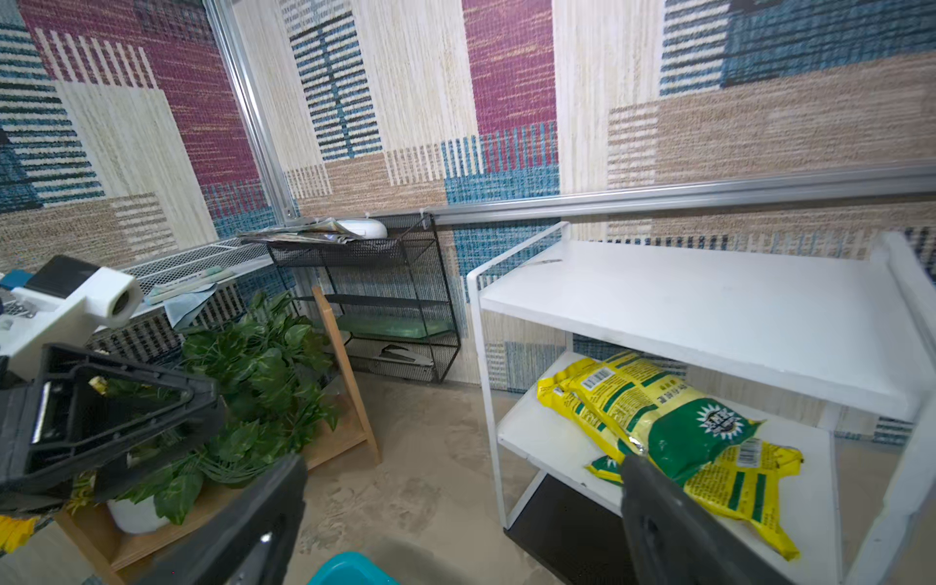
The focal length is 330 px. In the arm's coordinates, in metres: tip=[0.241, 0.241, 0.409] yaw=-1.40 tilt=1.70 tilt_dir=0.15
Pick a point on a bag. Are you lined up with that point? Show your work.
Bag: pixel (674, 425)
Spot straight below the gripper: below the picture
Gap right in the picture: about 0.173 m
Gap up in the picture: about 0.182 m
Picture right, in the arm's axes = (cos(yaw), sin(yaw)) = (cos(-1.40), sin(-1.40)) = (0.170, -0.985)
Picture up, in the arm's axes = (-sin(yaw), cos(yaw)) = (0.985, 0.170)
Move = gap right * picture right + gap up * picture up = 0.173 * (0.170, -0.985) + 0.182 * (0.985, 0.170) = (0.209, -0.139) m
Goal = tip + move = (0.241, 0.241) + (0.209, -0.139) = (0.450, 0.102) m
Length of the move = sqrt(0.209^2 + (-0.139)^2) = 0.251 m
Lined up (within 0.02 m)? 0.251 >= 0.02, so no
